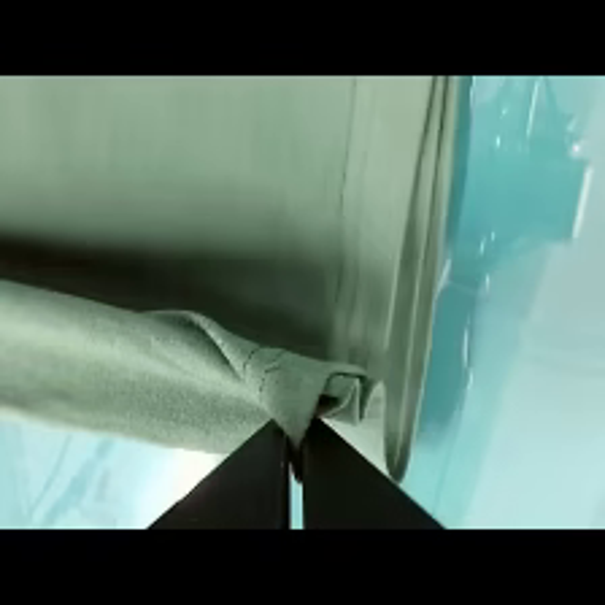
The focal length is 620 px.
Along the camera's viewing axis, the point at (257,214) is 20.4 centimeters out.
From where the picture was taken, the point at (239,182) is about 20.1 centimeters away.
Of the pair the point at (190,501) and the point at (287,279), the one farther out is the point at (287,279).
